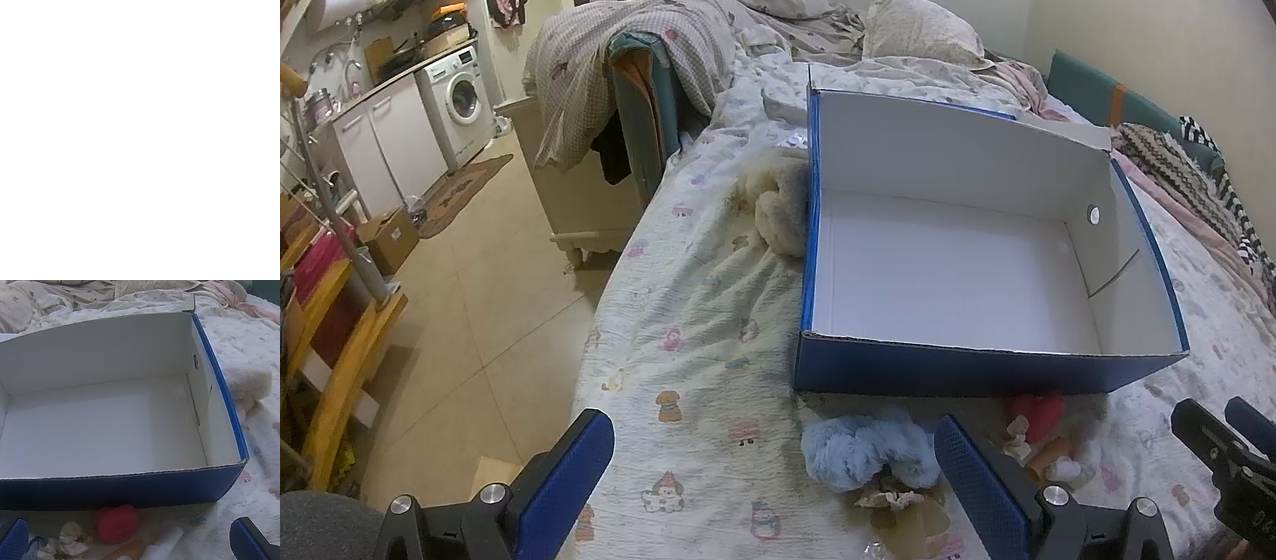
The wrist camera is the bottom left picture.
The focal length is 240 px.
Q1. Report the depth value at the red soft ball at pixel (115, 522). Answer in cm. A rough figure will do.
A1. 25 centimeters

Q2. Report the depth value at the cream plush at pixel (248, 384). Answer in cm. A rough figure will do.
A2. 33 centimeters

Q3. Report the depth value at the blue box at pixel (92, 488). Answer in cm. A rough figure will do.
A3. 21 centimeters

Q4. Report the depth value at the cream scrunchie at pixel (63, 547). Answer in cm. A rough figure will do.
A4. 23 centimeters

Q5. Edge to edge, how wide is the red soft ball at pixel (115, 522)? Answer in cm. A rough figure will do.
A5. 5 centimeters

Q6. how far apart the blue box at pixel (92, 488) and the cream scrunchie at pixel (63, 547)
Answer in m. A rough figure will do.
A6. 0.08 meters

